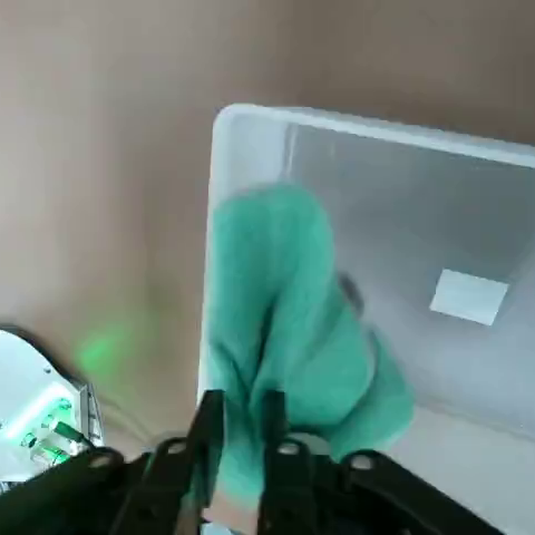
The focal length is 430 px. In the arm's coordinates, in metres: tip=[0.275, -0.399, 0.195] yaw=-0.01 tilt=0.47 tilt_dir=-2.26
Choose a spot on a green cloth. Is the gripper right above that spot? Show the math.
Green cloth: at (289, 313)
Where the gripper would land: (245, 413)
Gap right in the picture ~ 0.011 m
Gap up in the picture ~ 0.033 m
Picture right, in the arm's axes = (cos(yaw), sin(yaw)) = (cos(-0.01), sin(-0.01)) = (1.000, -0.010)
Picture up, in the arm's axes = (-sin(yaw), cos(yaw)) = (0.010, 1.000)
Move = gap right * picture right + gap up * picture up = 0.011 * (1.000, -0.010) + 0.033 * (0.010, 1.000) = (0.011, 0.033) m
New position = tip + move = (0.275, -0.399) + (0.011, 0.033) = (0.286, -0.366) m
Distance to move = sqrt(0.011**2 + 0.033**2) = 0.035 m
Lined up (within 0.02 m)? 0.035 >= 0.02, so no
